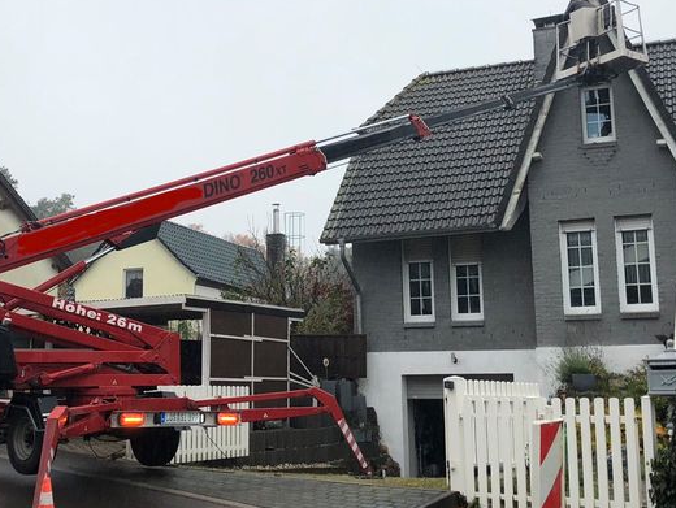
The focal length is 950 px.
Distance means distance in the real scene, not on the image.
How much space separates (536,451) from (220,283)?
108ft

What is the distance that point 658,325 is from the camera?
62.7ft

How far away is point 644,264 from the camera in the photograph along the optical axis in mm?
19700

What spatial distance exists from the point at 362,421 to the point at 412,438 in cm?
132

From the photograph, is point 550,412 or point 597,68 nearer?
point 550,412

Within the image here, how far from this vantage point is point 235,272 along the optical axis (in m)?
32.9

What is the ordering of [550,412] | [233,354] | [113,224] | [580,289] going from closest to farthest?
[550,412], [113,224], [233,354], [580,289]

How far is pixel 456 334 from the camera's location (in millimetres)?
21192

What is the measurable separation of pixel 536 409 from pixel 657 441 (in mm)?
1187

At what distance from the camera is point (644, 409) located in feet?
29.0

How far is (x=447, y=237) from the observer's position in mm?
21457

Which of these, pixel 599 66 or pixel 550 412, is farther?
pixel 599 66

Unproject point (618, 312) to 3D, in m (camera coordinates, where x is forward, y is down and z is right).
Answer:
(19.51, 1.17, 5.63)

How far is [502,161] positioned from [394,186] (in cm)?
249

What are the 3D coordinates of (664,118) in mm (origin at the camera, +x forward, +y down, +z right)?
(19175, -2689, 6470)

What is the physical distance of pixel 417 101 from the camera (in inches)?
954

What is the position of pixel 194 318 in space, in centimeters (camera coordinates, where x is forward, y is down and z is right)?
(1619, 112, -247)

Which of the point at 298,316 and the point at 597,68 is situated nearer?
the point at 597,68

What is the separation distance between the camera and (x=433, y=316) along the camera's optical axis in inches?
843

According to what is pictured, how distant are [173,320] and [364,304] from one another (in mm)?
6146

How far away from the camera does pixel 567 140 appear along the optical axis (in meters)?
20.5

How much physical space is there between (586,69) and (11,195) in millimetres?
19555

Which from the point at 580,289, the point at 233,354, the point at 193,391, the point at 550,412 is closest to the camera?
the point at 550,412
